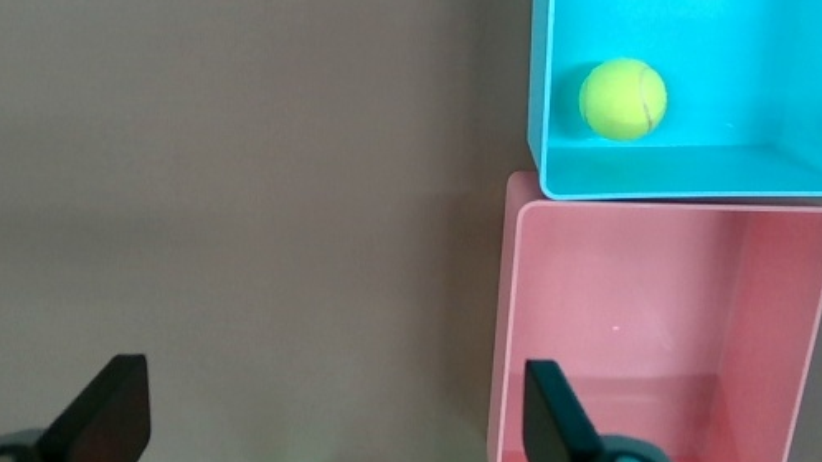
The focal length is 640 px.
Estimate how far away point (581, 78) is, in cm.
49.7
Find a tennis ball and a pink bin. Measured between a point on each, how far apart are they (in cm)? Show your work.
Tennis ball: at (624, 98), depth ≈ 46.6 cm
Pink bin: at (803, 353), depth ≈ 47.6 cm
Offset in the image plane ≈ 23.7 cm
Depth offset = 47.6 − 46.6 = 1.0 cm
Straight-line distance = √(offset in the image plane² + depth offset²) = √(23.7² + 1.0²) = 23.7 cm
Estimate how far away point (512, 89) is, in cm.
49.8
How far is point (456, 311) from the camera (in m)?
0.558
